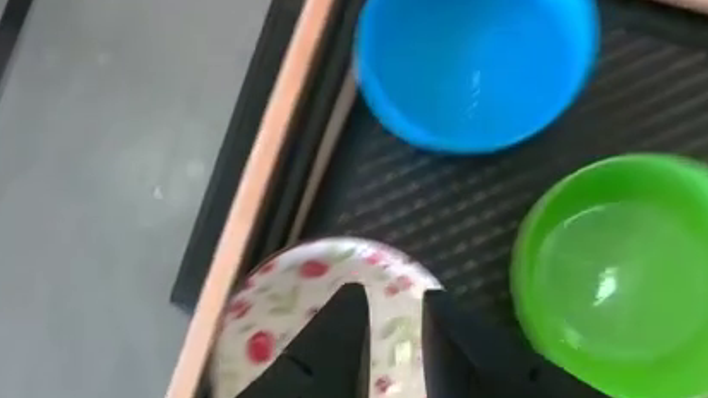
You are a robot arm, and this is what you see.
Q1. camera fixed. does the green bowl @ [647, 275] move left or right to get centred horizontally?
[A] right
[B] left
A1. B

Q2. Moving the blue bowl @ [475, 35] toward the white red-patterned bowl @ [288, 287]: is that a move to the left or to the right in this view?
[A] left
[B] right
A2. A

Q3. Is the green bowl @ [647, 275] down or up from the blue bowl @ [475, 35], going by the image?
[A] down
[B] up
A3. A

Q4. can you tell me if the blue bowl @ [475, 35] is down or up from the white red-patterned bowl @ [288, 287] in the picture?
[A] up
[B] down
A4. A

